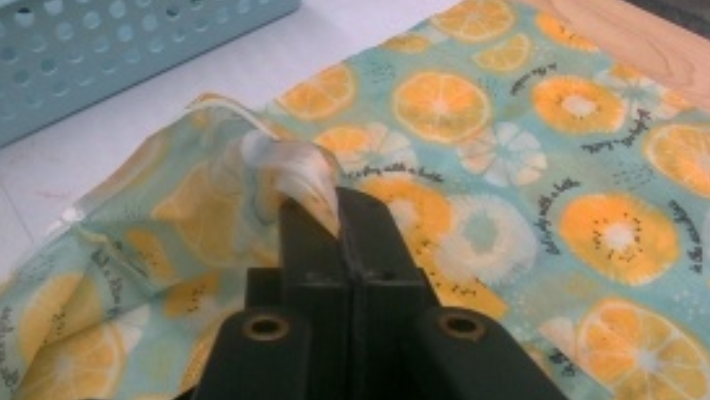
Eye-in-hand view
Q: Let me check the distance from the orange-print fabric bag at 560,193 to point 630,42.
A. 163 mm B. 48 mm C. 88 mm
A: A. 163 mm
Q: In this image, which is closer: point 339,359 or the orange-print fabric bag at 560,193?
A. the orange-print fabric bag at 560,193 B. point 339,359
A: B. point 339,359
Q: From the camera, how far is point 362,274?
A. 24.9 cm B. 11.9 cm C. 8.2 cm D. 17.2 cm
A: C. 8.2 cm
